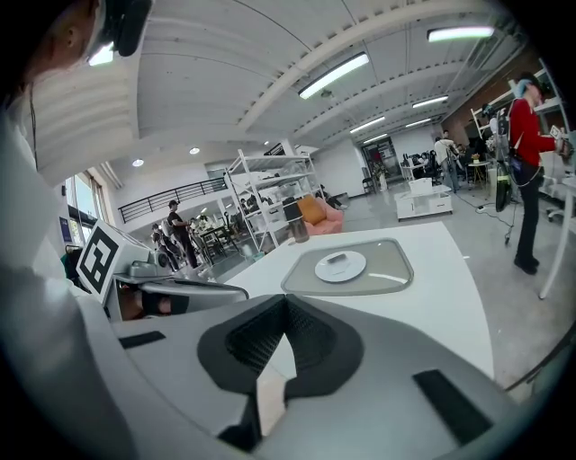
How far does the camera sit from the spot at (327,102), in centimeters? 263.3 cm
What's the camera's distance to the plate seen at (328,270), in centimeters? 39.7 cm
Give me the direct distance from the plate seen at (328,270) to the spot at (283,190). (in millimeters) 2608 mm
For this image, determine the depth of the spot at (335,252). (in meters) 0.511 m
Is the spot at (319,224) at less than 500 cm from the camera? Yep
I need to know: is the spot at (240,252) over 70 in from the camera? Yep
